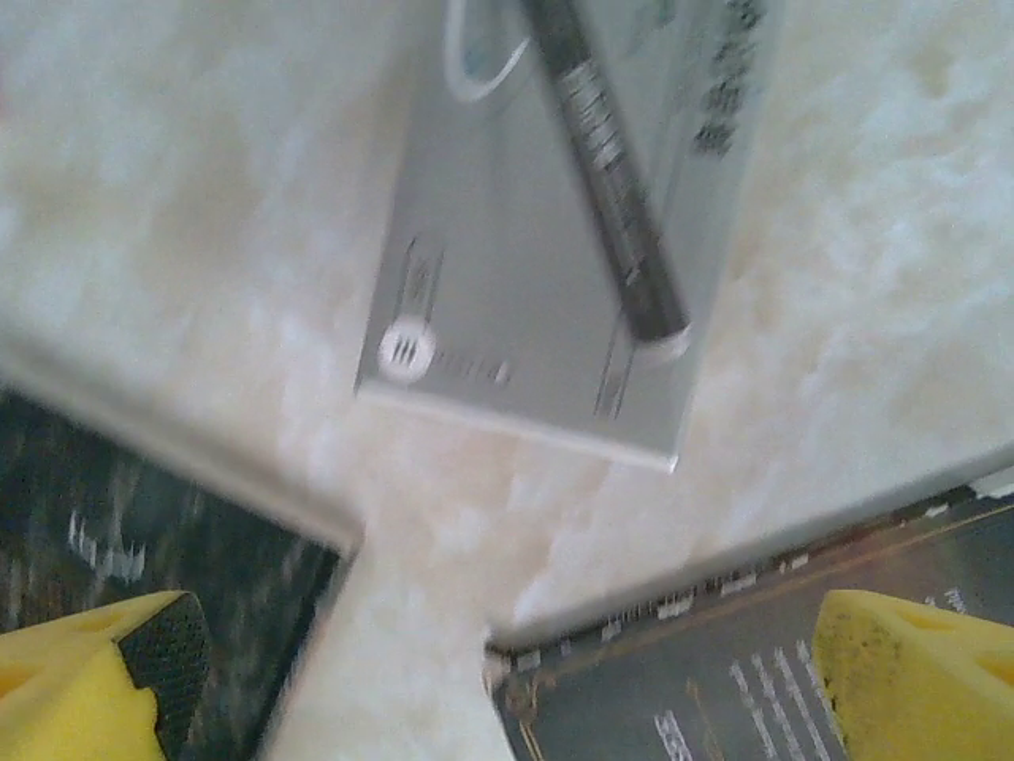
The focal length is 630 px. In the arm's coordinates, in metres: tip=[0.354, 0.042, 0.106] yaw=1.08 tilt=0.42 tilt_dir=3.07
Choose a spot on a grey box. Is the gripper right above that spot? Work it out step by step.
Grey box: pixel (498, 328)
Spot straight below the gripper: (566, 482)
Error right in the image ~ -0.014 m
Error up in the image ~ 0.045 m
Image right, in the arm's axes = (cos(yaw), sin(yaw)) = (cos(1.08), sin(1.08)) = (0.471, 0.882)
Image up, in the arm's axes = (-sin(yaw), cos(yaw)) = (-0.882, 0.471)
Move = error right * image right + error up * image up = -0.014 * (0.471, 0.882) + 0.045 * (-0.882, 0.471) = (-0.046, 0.009) m
Target = tip + move = (0.354, 0.042) + (-0.046, 0.009) = (0.308, 0.051) m
Length of the move = sqrt((-0.046)**2 + 0.009**2) = 0.047 m
Lined up (within 0.02 m)? 0.047 >= 0.02, so no
